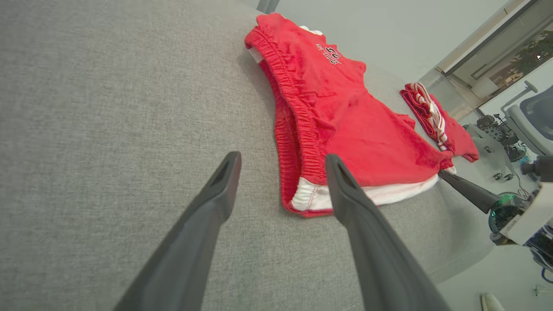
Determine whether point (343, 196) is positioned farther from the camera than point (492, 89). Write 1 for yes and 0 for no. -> 0
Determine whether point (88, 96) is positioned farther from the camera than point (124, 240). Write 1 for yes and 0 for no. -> 1
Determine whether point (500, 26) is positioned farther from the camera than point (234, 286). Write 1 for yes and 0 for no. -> 1
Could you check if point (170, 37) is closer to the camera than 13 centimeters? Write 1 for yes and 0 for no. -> 0
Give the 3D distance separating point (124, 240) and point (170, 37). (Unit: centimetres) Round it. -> 19 centimeters
